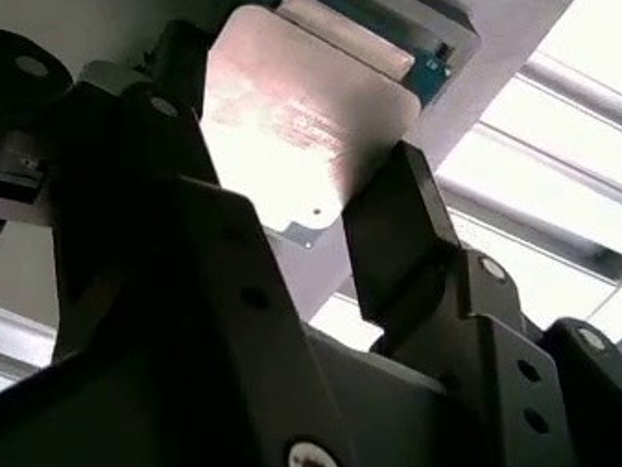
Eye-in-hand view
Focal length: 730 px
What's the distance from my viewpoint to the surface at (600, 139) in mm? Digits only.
188

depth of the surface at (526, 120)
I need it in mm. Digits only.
183

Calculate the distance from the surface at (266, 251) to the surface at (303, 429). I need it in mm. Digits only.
26

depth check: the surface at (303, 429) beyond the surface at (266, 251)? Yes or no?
no

